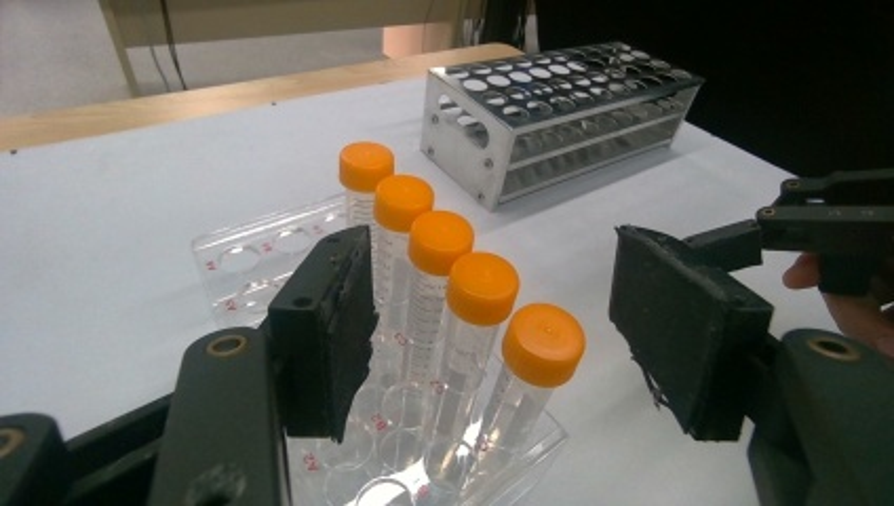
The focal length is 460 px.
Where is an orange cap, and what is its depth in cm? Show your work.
Pixel: (481, 281)
Edge pixels: (471, 320), (493, 254)
Size in the image = √((493 - 471)² + (320 - 254)²) = 70 px
True size ≈ 2.1 cm
Depth = focal length · true size / size in the image = 460 · 2.1 / 70 = 13.8 cm
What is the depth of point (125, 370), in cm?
22.7
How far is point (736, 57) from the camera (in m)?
0.947
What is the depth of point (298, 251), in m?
0.204
